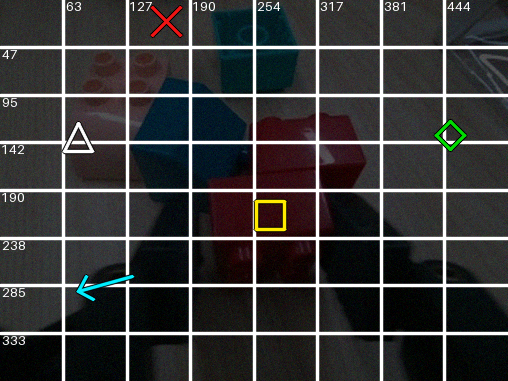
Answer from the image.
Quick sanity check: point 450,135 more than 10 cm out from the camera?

Yes.

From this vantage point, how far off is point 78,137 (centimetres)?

11.8 cm.

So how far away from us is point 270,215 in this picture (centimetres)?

9.1 cm.

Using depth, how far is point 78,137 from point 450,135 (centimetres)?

14.6 cm.

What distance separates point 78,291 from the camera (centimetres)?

10.8 cm.

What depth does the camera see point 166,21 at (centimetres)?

18.1 cm.

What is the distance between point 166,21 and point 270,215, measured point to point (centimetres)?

14.2 cm.

